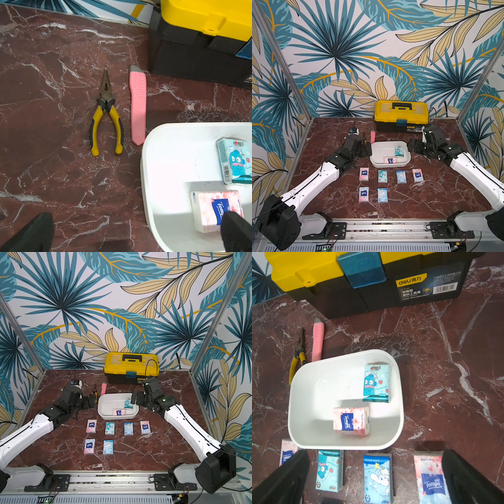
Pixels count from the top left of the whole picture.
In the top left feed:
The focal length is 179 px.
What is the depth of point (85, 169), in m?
0.283
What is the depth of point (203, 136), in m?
0.319
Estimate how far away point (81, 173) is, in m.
0.279
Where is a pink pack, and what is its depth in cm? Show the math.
Location: (211, 207)
Edge pixels: (193, 213), (241, 207)
Size in the image = sqrt((241 - 193)^2 + (213 - 207)^2) = 48 px
Actual size ≈ 7.7 cm
Distance from the camera = focal length * actual size / size in the image = 179 * 7.7 / 48 = 28.7 cm
